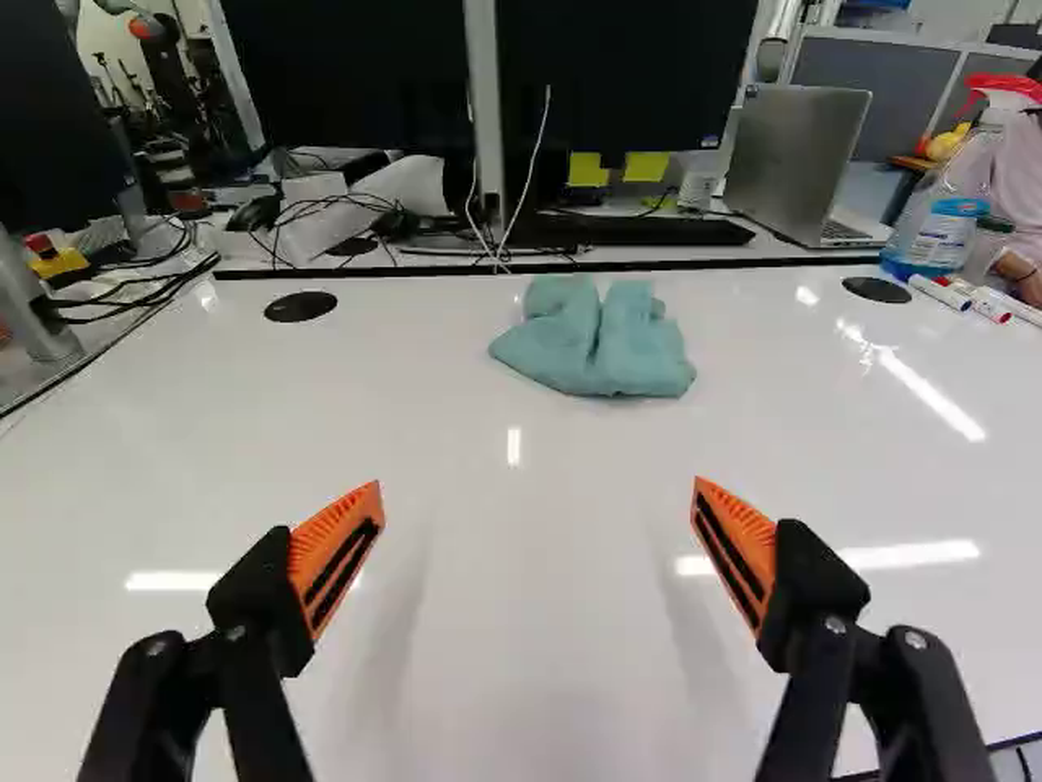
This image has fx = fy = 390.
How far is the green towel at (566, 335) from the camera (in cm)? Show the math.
Real size ≈ 19.6 cm
Edge pixels: (504, 334), (681, 337)
Apparent size = √((681 - 504)² + (337 - 334)²) = 177 px
Distance = focal length × real size / apparent size = 390 × 19.6 / 177 = 43.2 cm
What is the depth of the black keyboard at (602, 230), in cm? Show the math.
Real size ≈ 42.5 cm
Edge pixels: (513, 230), (749, 230)
Apparent size = 749 - 513 = 236 px
Distance = focal length × real size / apparent size = 390 × 42.5 / 236 = 70.2 cm
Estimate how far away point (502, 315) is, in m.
0.50
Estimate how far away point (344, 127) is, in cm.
56.6
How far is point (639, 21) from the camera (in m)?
0.51
